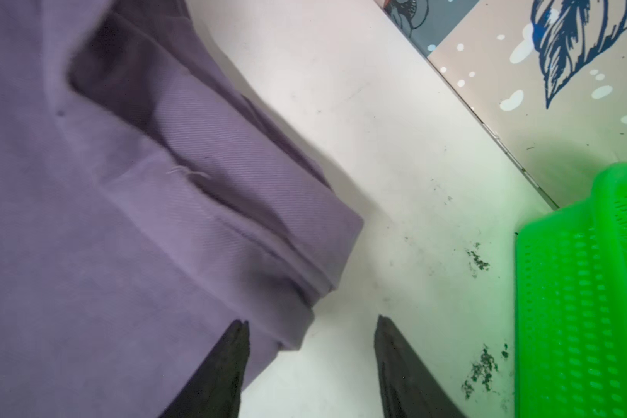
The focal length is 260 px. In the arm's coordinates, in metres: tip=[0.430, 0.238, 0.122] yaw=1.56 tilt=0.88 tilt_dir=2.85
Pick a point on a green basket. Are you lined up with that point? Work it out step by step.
Green basket: pixel (601, 256)
Going straight down, the gripper lands at: (267, 311)
Offset right in the picture ≈ 0.234 m
Offset up in the picture ≈ 0.038 m
Picture right, in the arm's axes = (cos(yaw), sin(yaw)) = (cos(1.56), sin(1.56)) = (0.011, 1.000)
Picture up, in the arm's axes = (-sin(yaw), cos(yaw)) = (-1.000, 0.011)
Move = offset right × picture right + offset up × picture up = 0.234 × (0.011, 1.000) + 0.038 × (-1.000, 0.011) = (-0.035, 0.234) m
Goal = tip + move = (0.430, 0.238) + (-0.035, 0.234) = (0.395, 0.472) m
Length of the move = √((-0.035)² + 0.234²) = 0.237 m
Lined up (within 0.02 m)? 0.237 ≥ 0.02, so no
